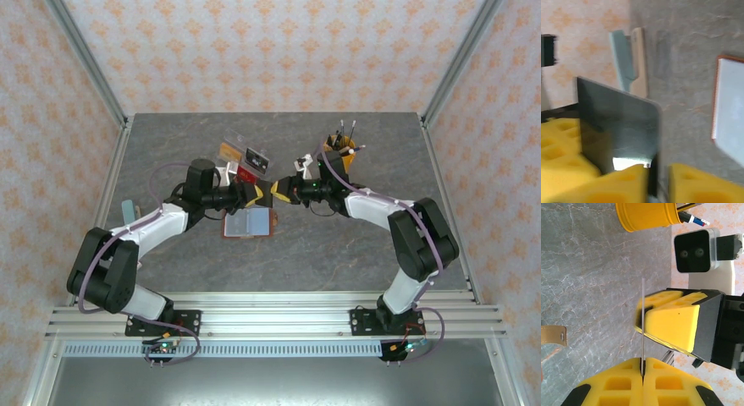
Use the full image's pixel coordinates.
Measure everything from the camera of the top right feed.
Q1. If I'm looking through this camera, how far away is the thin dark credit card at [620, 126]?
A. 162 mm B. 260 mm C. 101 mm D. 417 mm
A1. C

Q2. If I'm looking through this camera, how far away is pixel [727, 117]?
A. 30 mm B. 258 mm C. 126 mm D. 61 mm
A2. B

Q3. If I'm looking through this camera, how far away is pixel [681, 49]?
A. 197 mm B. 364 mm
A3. B

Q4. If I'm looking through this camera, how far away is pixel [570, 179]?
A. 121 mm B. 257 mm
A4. A

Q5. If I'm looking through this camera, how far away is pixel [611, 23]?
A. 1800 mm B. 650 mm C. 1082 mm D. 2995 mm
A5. B

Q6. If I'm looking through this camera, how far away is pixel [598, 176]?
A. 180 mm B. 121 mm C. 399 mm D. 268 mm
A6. B

